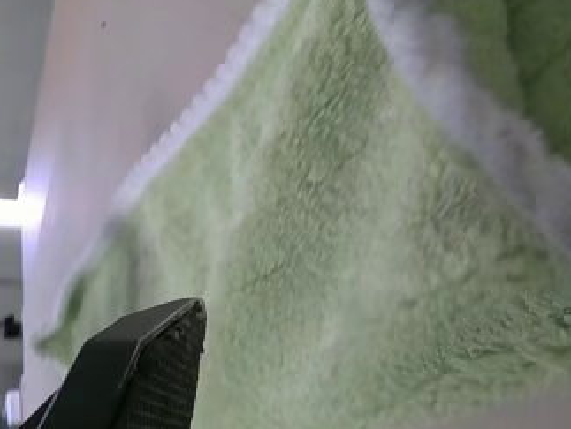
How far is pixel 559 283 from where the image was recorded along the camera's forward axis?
8.6cm

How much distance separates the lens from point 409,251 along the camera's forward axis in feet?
0.355

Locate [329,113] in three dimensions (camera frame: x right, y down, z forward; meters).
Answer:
(0.009, -0.019, 0.134)

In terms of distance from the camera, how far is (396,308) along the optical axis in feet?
0.371

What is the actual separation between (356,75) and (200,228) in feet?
0.311

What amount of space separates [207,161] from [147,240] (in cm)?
5.9

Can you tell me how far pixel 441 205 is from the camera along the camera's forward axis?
0.329ft

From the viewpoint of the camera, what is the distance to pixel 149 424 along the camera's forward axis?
74mm

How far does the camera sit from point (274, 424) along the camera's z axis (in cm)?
17.2

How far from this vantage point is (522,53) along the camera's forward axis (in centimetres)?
9.3

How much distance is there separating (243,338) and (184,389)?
83mm

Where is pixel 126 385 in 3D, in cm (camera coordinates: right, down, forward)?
(-1.6, 1.7, 6.9)

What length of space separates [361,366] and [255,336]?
1.78 inches

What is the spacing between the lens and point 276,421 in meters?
0.171

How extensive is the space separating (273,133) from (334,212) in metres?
0.025

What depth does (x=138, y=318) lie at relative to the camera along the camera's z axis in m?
0.087

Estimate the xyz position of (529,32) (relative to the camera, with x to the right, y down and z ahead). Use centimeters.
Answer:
(3.3, -2.4, 9.3)

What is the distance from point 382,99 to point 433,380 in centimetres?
4.8
